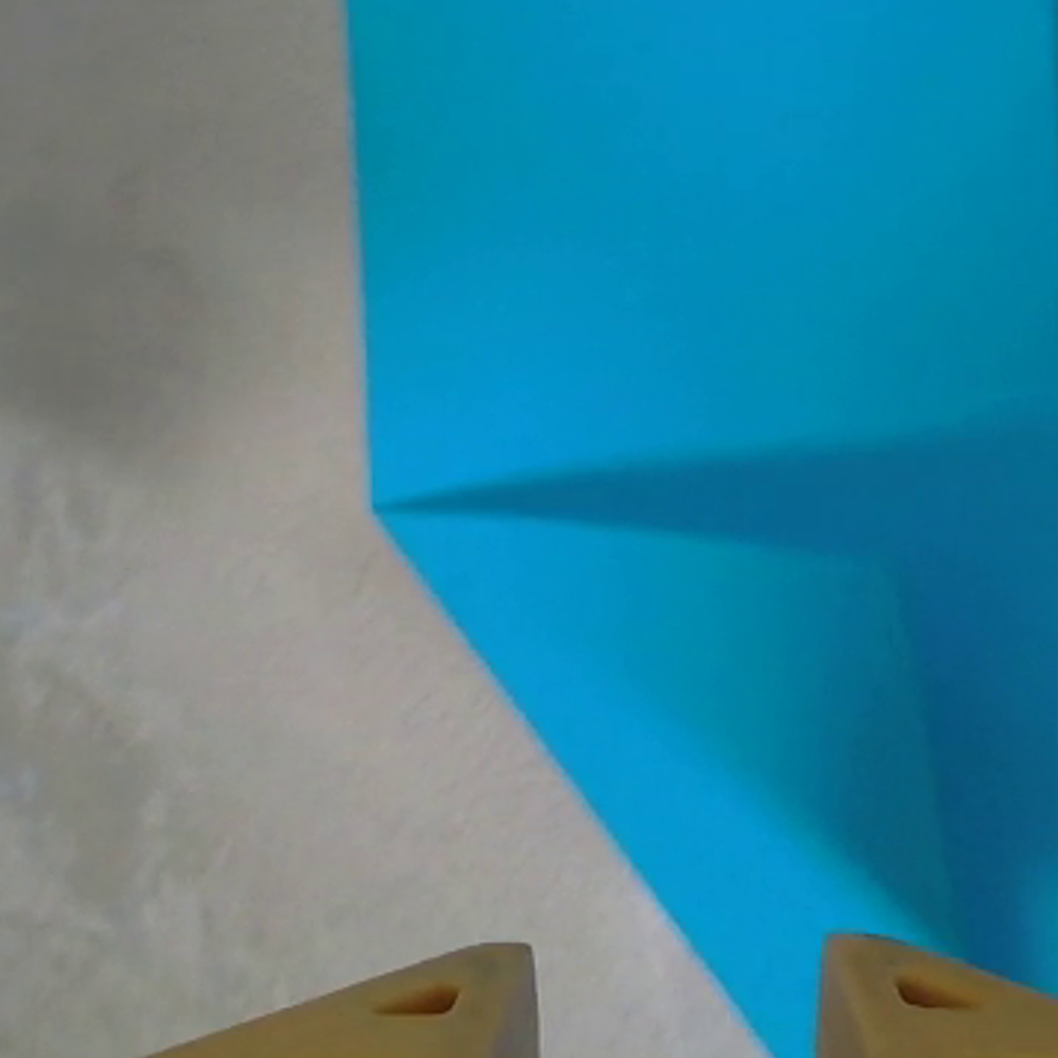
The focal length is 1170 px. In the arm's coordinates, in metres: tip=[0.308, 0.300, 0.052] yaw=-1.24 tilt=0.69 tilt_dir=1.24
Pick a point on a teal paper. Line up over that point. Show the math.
Teal paper: pixel (710, 134)
Spot straight below the gripper: (878, 868)
Error right in the image ≈ -0.020 m
Error up in the image ≈ 0.081 m
Image right, in the arm's axes = (cos(yaw), sin(yaw)) = (cos(-1.24), sin(-1.24)) = (0.325, -0.946)
Image up, in the arm's axes = (-sin(yaw), cos(yaw)) = (0.946, 0.325)
Move = error right × image right + error up × image up = -0.020 × (0.325, -0.946) + 0.081 × (0.946, 0.325) = (0.070, 0.045) m
Target = tip + move = (0.308, 0.300) + (0.070, 0.045) = (0.378, 0.345) m
Distance to move = √(0.070² + 0.045²) = 0.083 m
Already lined up (within 0.02 m)? 0.083 ≥ 0.02, so no
